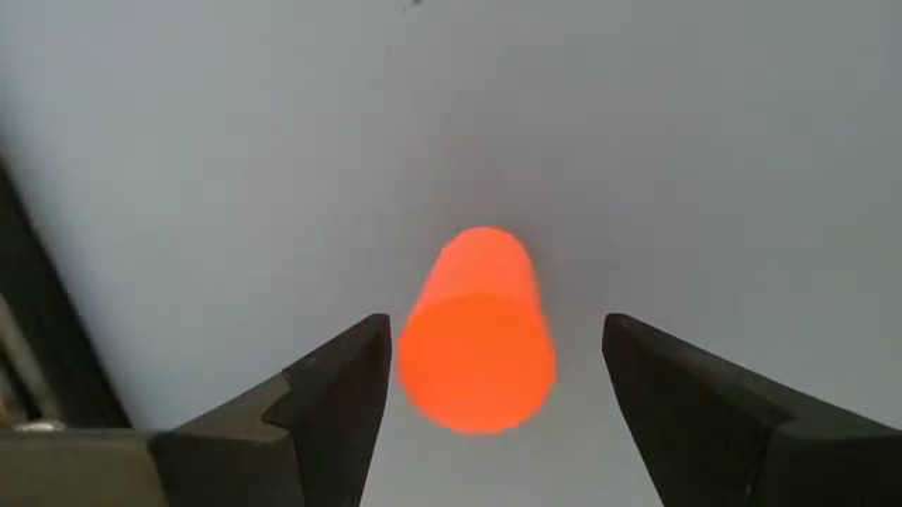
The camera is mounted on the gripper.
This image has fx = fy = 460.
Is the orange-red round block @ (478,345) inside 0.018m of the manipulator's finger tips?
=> nope
